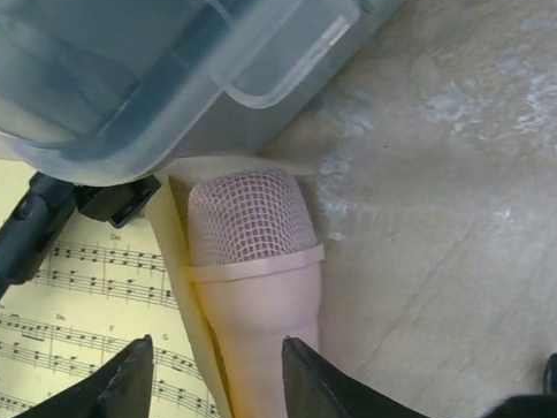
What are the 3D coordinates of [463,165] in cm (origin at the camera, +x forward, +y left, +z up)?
(18.8, -6.6, 1.5)

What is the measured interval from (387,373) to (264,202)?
0.084 m

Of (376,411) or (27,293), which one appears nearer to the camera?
(376,411)

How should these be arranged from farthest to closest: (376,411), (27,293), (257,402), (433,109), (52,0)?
(27,293) → (433,109) → (257,402) → (376,411) → (52,0)

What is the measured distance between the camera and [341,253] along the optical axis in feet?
0.647

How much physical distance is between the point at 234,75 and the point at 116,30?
0.074 ft

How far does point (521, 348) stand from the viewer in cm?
18.2

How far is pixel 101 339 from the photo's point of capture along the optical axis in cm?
22.2

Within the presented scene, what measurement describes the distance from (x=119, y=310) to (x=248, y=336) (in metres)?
0.083

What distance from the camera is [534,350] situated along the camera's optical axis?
7.14 inches

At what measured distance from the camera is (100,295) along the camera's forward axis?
22.2cm

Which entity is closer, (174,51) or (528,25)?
(174,51)

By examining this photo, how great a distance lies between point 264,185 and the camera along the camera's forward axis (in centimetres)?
16.7

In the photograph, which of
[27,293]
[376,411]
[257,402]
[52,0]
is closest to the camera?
[52,0]

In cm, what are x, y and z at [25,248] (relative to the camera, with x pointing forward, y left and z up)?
(19.9, 10.6, -1.6)

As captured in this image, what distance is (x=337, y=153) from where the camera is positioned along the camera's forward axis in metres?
0.198

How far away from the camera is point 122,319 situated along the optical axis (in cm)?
21.9

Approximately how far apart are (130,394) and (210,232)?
6.7 centimetres

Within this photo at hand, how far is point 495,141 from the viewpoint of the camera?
18.6cm

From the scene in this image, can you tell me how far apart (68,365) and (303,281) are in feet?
0.435

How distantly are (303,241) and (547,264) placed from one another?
86mm

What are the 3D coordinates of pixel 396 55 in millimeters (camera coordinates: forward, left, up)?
(194, -43, 57)
